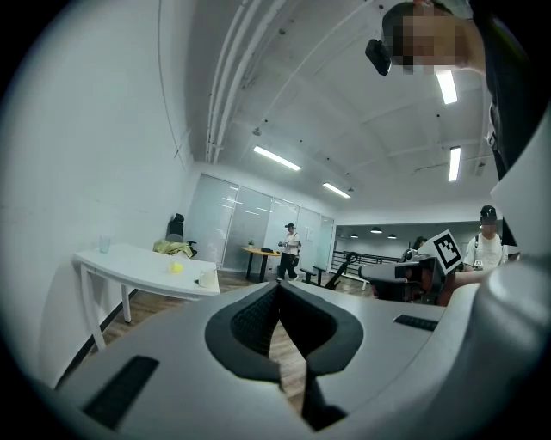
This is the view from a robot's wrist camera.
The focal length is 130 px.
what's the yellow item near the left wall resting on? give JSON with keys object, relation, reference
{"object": "small yellow item", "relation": "on", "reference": "white table"}
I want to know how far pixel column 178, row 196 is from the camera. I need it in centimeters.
Approx. 240 centimetres
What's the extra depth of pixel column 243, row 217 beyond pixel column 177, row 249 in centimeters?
Approx. 158 centimetres
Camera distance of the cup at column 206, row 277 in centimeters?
Approx. 59 centimetres
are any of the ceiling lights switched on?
Yes, several ceiling lights are lit.
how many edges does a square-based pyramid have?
8 edges
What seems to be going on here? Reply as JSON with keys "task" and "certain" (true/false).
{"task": "people in a workspace seem to be operating or testing a gripper, with no object held in it yet", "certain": false}
